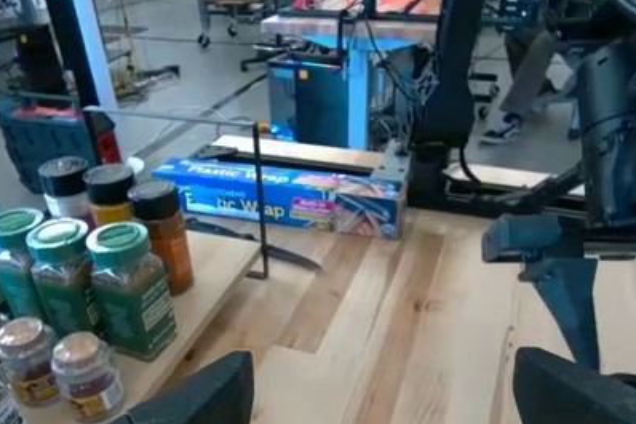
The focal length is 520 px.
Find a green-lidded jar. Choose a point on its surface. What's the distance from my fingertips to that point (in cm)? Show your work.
Where the fingertips would meet: at (378, 375), depth ≈ 11.0 cm
Green-lidded jar: at (130, 282), depth ≈ 38.5 cm
Forward = object depth - fingertip depth = 38.5 - 11.0 = 27.5 cm
Right of the fingertips ≈ -15.9 cm
Down from the fingertips ≈ -2.1 cm
Straight-line distance = √(forward² + right² + down²) = √(27.5² + (-15.9)² + (-2.1)²) = 31.8 cm
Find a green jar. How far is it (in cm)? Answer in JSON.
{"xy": [5, 229], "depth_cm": 39.5}
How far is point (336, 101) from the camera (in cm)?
274.6
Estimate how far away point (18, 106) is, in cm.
280.1
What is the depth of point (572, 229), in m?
0.297
